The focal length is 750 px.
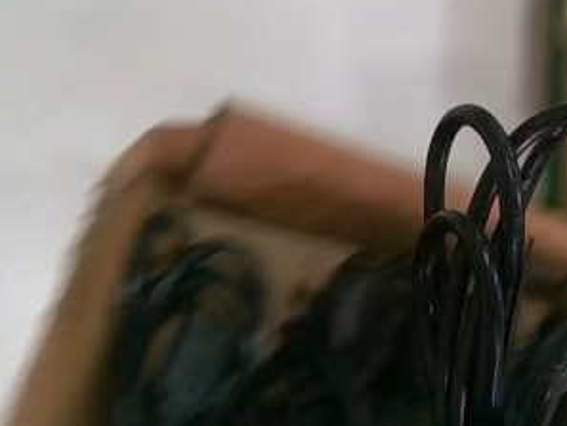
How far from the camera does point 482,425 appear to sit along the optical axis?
0.453 feet

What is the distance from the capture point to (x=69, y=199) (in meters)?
0.313

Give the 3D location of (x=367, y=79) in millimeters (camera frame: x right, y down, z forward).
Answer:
(42, -67, 369)

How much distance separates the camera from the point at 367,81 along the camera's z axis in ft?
1.209

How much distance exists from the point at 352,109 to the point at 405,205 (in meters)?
0.076

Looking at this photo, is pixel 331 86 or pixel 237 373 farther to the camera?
pixel 331 86

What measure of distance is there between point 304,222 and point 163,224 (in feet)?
0.192

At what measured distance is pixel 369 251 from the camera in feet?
1.078

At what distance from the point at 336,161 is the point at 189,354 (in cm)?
8.8

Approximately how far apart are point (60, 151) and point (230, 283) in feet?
0.288

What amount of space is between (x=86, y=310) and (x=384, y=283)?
0.115m

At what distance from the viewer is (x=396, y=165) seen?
0.289 meters

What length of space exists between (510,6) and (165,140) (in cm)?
23.4

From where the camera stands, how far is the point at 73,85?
0.330m

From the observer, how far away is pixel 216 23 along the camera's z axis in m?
0.357

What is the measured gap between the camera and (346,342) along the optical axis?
297mm

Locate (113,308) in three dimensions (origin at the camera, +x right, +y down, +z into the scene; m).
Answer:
(-0.057, 0.033, 0.275)

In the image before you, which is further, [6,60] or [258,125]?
[6,60]

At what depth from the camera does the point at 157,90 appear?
339 millimetres

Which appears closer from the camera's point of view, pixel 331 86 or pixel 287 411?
pixel 287 411

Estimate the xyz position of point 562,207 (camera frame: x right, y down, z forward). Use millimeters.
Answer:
(136, -2, 352)
